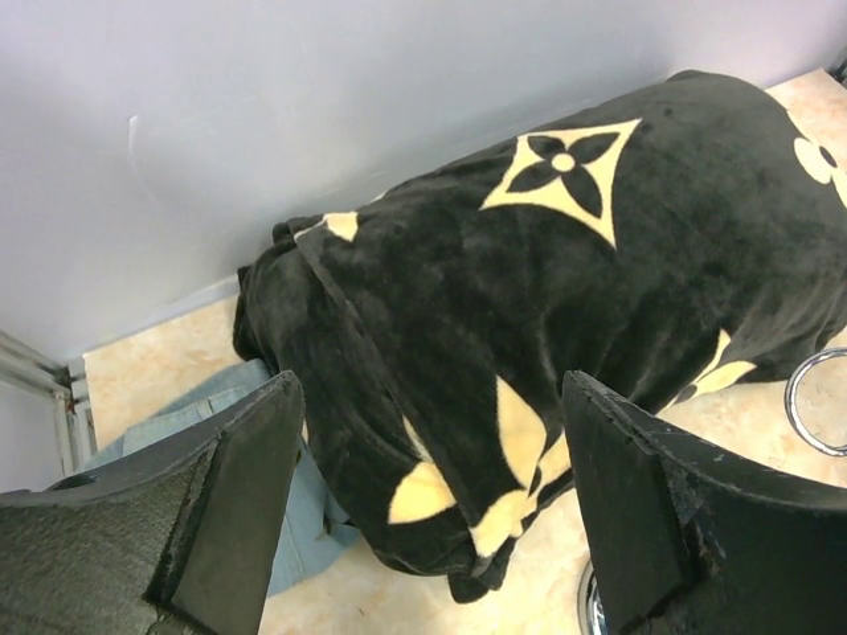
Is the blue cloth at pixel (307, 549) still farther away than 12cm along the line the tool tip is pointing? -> Nope
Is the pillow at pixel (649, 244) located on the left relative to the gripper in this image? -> Nope
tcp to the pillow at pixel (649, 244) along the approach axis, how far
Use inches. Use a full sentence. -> Projected onto the approach axis, the distance from the fingertips to the pillow at pixel (649, 244) comes to 9.0in.
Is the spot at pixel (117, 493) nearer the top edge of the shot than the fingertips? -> Nope.
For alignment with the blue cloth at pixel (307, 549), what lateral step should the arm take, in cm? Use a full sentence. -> Seen from the wrist camera, the blue cloth at pixel (307, 549) is offset from the fingertips by 11.5cm to the left.
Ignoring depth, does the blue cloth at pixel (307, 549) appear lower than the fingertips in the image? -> Yep.
